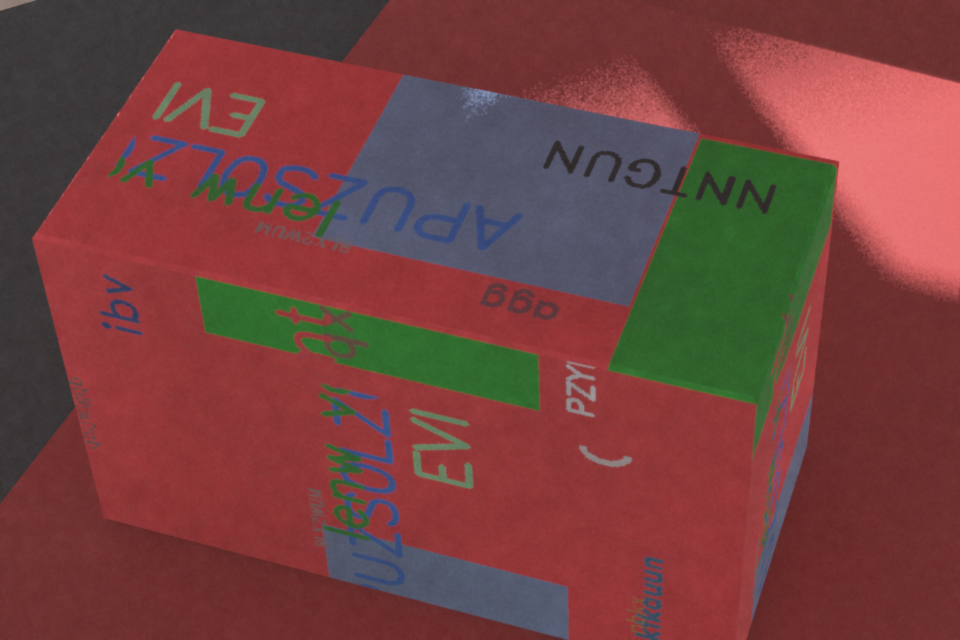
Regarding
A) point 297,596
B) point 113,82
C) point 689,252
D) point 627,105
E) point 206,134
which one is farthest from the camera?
point 113,82

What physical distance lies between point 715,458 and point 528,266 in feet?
0.147

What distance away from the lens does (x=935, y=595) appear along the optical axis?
41.0 cm

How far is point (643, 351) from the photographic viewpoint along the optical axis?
349 mm

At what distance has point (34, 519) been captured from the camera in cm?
43.0

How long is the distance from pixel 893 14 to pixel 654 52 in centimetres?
34.1

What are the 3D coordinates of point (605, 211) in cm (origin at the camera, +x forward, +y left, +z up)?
(37.1, -2.1, 1.9)

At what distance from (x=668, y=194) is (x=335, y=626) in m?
0.106

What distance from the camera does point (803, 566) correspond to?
16.36 inches

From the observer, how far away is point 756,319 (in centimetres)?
35.3

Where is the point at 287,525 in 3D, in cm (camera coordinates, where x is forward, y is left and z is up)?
(40.9, 3.6, -3.9)

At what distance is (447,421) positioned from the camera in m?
0.370

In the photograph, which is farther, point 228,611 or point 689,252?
point 228,611

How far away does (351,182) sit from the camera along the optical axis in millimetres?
379

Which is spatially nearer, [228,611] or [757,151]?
[757,151]

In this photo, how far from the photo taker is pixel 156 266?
0.367 metres

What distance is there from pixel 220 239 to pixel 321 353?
1.03 inches
